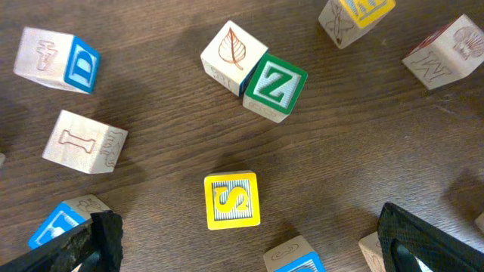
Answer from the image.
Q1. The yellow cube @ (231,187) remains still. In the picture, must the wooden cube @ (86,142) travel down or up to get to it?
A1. Down.

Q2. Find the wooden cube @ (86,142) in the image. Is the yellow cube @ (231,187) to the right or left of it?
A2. Right.

